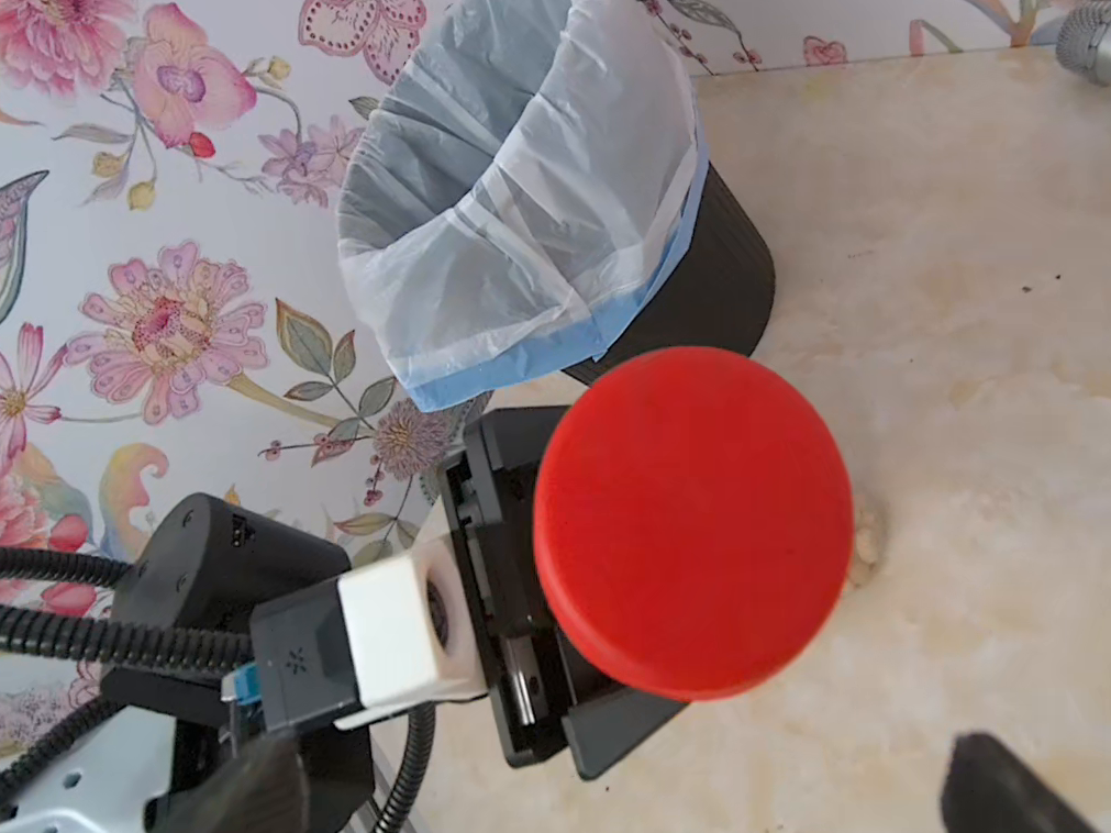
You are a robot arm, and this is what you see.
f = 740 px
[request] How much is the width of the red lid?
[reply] 6.5cm
